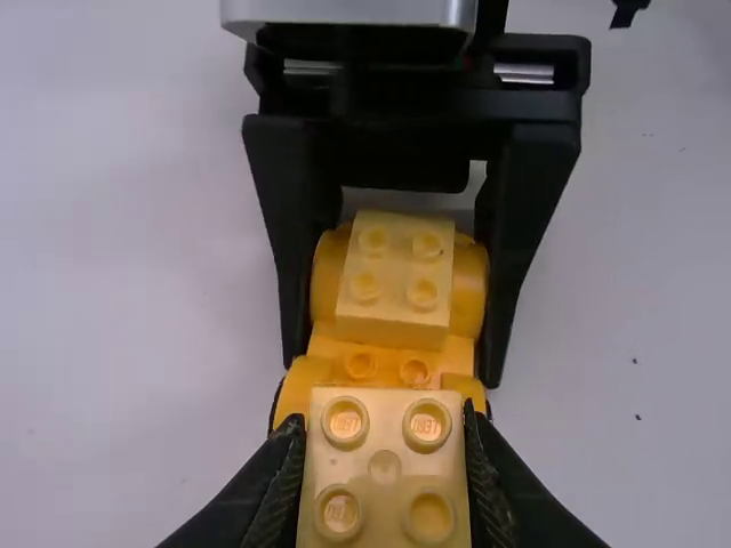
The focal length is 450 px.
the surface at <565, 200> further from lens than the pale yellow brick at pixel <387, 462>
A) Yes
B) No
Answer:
A)
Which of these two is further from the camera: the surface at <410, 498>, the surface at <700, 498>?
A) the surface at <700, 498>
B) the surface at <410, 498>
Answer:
A)
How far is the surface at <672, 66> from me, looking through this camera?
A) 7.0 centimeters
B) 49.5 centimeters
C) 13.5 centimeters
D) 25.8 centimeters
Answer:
D)
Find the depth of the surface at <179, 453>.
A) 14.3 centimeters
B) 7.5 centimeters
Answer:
A)
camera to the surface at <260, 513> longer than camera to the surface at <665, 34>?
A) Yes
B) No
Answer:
B)
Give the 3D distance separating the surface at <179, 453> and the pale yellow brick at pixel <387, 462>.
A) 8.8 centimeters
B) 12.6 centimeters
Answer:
A)
